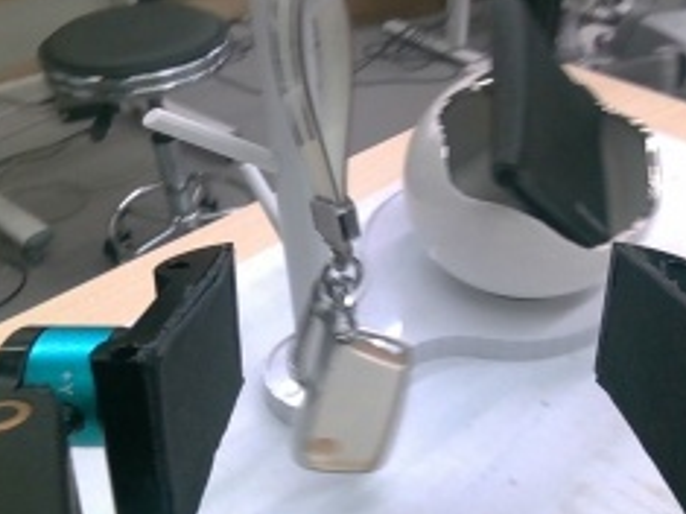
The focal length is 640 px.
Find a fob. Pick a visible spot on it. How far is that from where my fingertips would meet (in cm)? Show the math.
Where the fingertips would meet: at (419, 325), depth ≈ 11.4 cm
Fob: at (357, 384), depth ≈ 23.7 cm
Forward = object depth - fingertip depth = 23.7 - 11.4 = 12.3 cm
Right of the fingertips ≈ -1.3 cm
Down from the fingertips ≈ 3.0 cm
Straight-line distance = sqrt(forward^2 + right^2 + down^2) = sqrt(12.3^2 + (-1.3)^2 + 3.0^2) = 12.7 cm
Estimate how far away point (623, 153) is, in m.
0.349
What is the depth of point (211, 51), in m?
1.024
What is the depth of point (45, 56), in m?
1.005
